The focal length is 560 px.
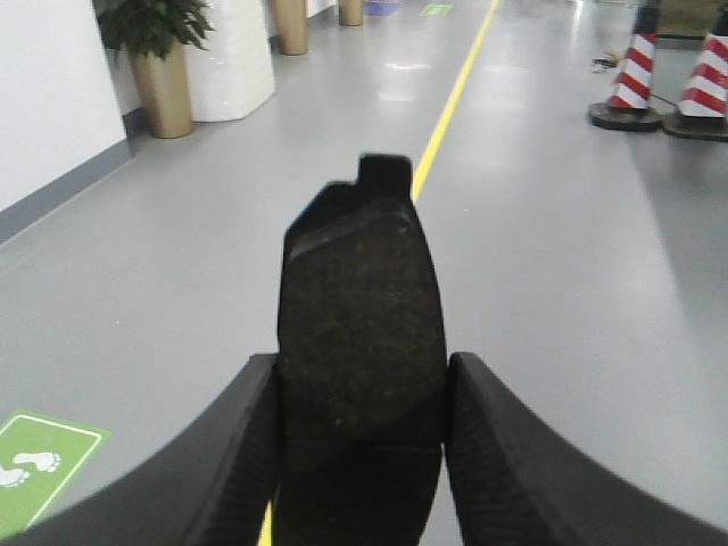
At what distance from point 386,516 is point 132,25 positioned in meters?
3.05

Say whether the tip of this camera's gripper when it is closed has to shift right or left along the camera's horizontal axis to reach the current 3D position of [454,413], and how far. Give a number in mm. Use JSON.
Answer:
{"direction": "right", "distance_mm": 18}

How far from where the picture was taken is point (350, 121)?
3363 millimetres

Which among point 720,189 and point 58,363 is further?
point 720,189

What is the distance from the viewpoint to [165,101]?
9.917ft

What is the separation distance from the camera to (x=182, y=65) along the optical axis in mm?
3015

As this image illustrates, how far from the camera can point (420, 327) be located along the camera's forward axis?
120 mm

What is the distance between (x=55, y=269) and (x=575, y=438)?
1.80m

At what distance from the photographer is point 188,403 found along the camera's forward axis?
58.54 inches

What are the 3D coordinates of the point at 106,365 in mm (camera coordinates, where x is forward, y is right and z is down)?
(1615, -728, 314)

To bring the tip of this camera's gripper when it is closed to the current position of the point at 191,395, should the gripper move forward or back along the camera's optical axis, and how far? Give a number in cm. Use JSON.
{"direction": "forward", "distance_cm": 139.0}

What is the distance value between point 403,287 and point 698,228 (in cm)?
251.2

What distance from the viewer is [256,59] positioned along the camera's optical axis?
3483 mm

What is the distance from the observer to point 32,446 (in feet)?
4.51

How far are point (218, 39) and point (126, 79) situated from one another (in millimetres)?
540

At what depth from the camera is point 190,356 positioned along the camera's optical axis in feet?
5.37

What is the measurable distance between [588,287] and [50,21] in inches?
89.97

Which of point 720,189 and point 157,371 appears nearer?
point 157,371

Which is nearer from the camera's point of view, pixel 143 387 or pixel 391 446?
pixel 391 446

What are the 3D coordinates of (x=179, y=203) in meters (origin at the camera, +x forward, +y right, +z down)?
(2.475, -0.802, -0.233)

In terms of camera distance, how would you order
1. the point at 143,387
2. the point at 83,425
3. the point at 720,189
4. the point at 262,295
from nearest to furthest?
1. the point at 83,425
2. the point at 143,387
3. the point at 262,295
4. the point at 720,189

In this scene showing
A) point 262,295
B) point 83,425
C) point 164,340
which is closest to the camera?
point 83,425

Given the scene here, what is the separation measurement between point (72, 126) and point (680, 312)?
8.123 feet

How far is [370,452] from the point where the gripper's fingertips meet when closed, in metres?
0.01

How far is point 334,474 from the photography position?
126 millimetres

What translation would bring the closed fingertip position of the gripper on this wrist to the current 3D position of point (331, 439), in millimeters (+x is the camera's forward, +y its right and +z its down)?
(2, -7, 10)

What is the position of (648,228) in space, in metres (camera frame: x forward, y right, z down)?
(2.249, 1.145, -0.111)
